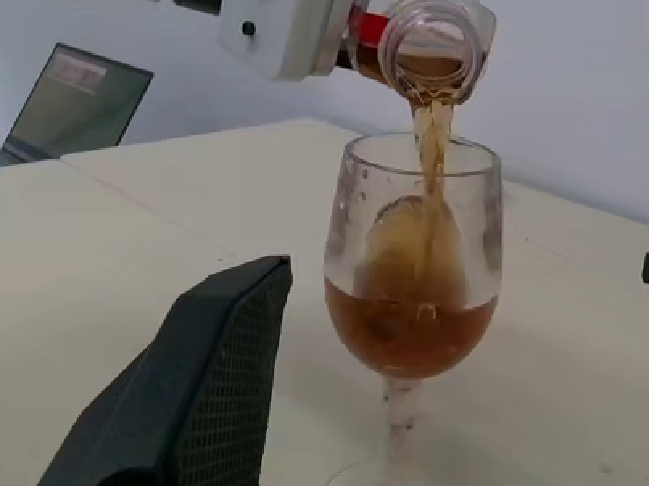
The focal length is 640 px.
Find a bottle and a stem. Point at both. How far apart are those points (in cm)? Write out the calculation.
Bottle: at (419, 37), depth ≈ 23.8 cm
Stem: at (401, 391), depth ≈ 26.1 cm
Offset in the image plane ≈ 13.9 cm
Depth offset = 26.1 - 23.8 = 2.3 cm
Distance = √(offset in the image plane² + depth offset²) = √(13.9² + 2.3²) = 14.1 cm
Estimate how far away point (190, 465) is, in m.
0.062
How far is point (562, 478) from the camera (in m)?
0.307
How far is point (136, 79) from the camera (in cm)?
89.0
